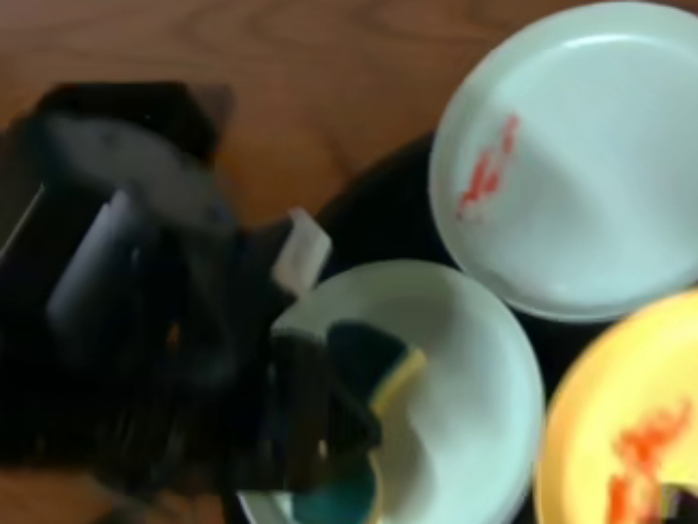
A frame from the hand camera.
Question: Camera distance of the surface at (357, 37)? Report lengths in meters.
Answer: approx. 0.551 meters

Question: How far does the surface at (44, 230) lie from the point of view of this shot? Report lengths in meters.
Answer: approx. 0.186 meters

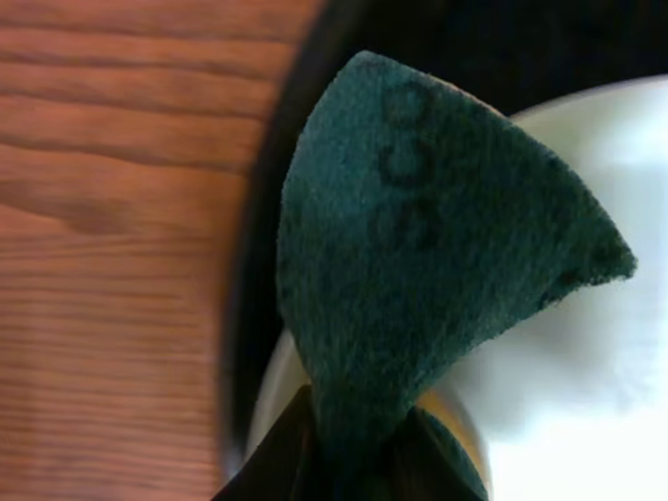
Question: Camera distance of the surface at (650, 326)? Report lengths in meters.
Answer: approx. 0.110 meters

Question: How far does the surface at (203, 331) lie from the point of view of this shot? Report lengths in meters.
Answer: approx. 0.128 meters

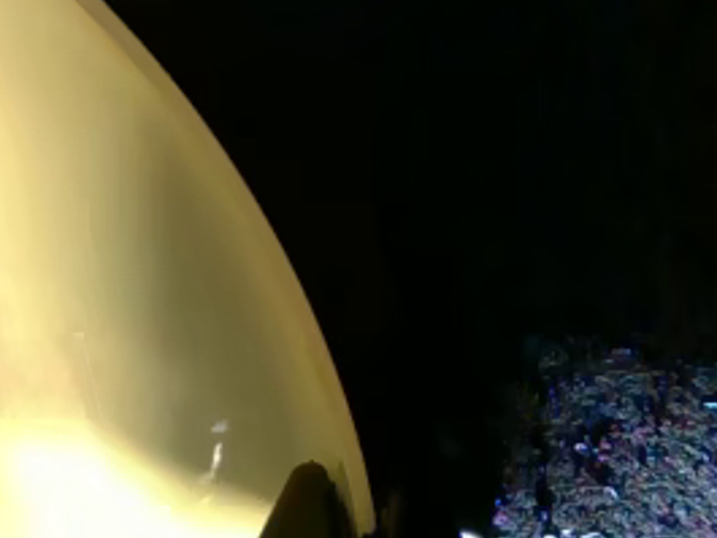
Question: Camera distance of the surface at (653, 82)? Report lengths in meters.
Answer: approx. 0.090 meters

Question: How far does the surface at (47, 333) lie from the point of view of this shot? Report lengths in meters.
Answer: approx. 0.104 meters

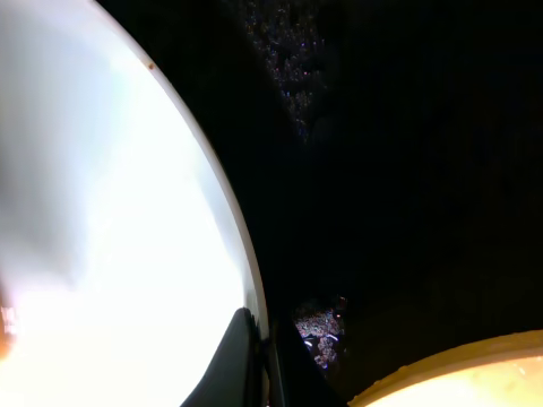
Question: Camera distance of the surface at (277, 215)? Report lengths in meters.
Answer: approx. 0.092 meters

Question: How far does the surface at (11, 123) lie from the point of view of this shot? Report lengths in meters.
Answer: approx. 0.095 meters

